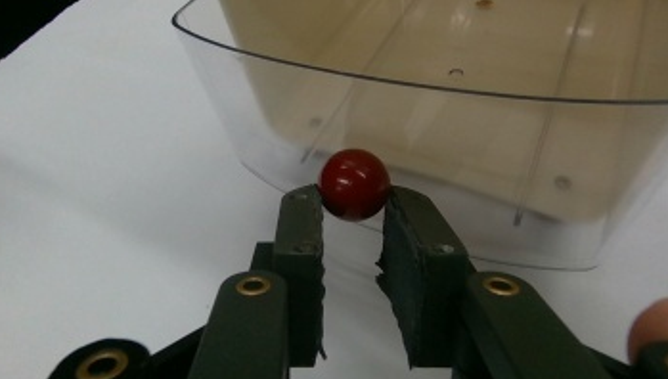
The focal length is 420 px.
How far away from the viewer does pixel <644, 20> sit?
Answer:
20.6 cm
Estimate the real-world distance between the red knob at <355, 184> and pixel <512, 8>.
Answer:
18.6 cm
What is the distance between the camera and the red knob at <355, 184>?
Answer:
10.1 cm
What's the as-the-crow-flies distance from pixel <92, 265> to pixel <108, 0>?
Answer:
25.1 cm
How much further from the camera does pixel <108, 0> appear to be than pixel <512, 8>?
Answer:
9.5 cm
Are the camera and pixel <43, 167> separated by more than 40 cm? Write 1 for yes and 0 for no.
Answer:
0
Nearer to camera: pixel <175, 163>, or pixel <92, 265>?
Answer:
pixel <92, 265>
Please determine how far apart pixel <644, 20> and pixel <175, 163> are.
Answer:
23.7 cm
